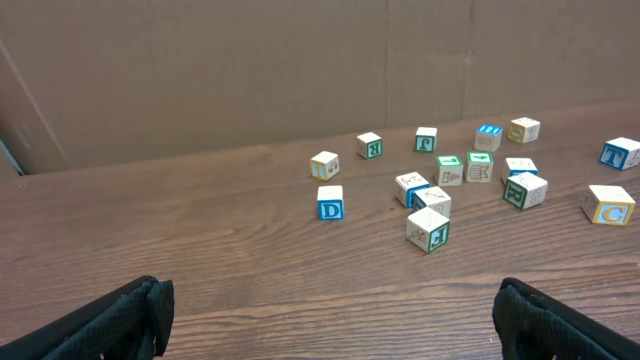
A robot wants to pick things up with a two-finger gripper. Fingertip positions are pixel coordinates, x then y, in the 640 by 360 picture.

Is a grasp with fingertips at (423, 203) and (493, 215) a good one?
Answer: No

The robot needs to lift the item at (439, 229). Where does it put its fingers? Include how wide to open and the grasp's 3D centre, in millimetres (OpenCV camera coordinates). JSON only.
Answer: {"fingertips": [[402, 241], [454, 206]], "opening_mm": 88, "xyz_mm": [120, 46, 356]}

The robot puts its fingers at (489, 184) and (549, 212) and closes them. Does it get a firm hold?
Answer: Yes

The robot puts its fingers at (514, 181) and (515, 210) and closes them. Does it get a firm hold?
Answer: No

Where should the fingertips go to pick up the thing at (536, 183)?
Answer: [[495, 189], [554, 201]]

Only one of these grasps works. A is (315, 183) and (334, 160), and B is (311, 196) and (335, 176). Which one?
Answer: A

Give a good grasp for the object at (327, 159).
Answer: [[306, 175], [342, 166]]

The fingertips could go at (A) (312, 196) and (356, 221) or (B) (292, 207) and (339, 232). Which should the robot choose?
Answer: A

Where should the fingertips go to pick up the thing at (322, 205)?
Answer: [[312, 208], [352, 207]]

